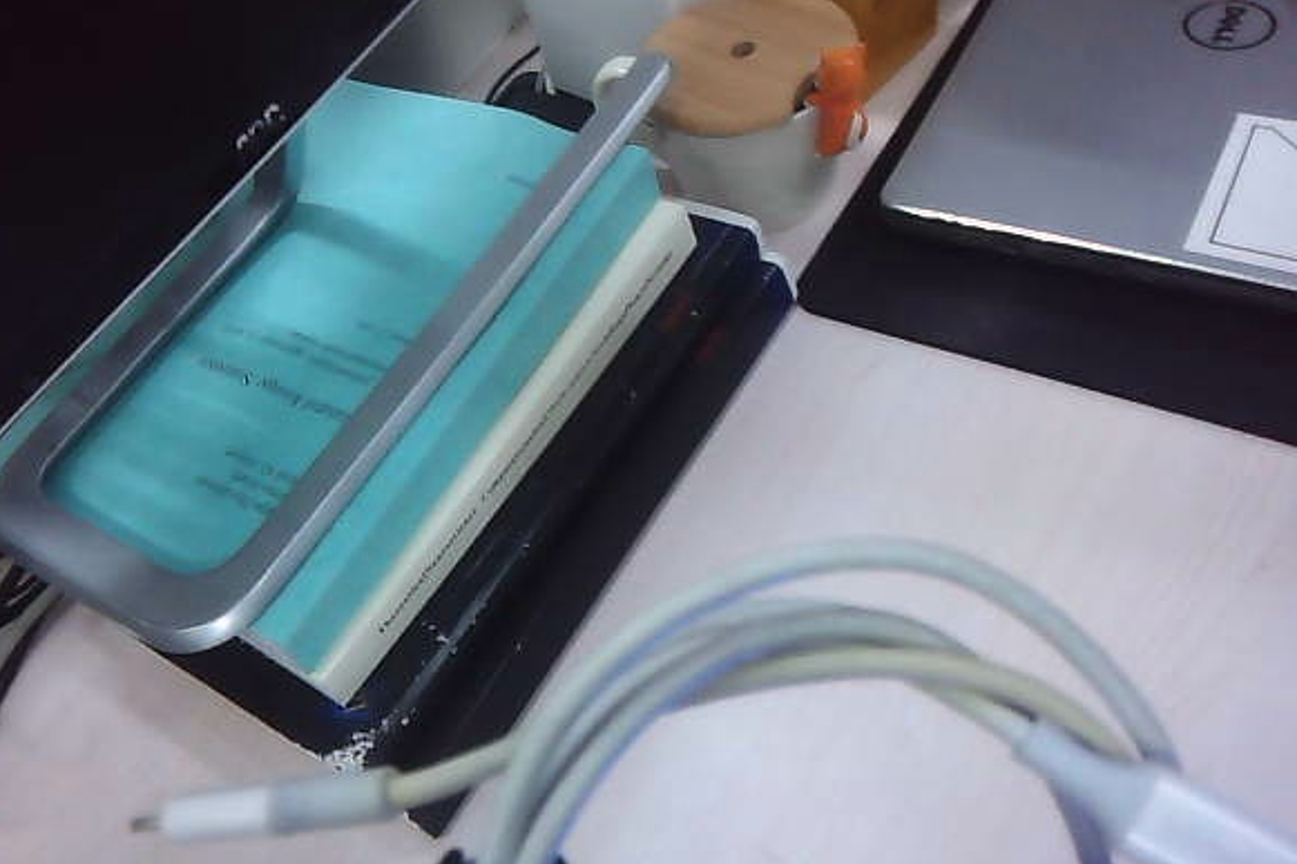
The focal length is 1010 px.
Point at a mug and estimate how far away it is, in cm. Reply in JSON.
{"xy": [769, 175], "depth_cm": 48.1}
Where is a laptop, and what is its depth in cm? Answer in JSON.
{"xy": [1110, 117], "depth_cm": 48.2}
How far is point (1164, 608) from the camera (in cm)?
36.9
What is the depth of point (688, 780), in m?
0.374
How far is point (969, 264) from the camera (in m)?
0.475
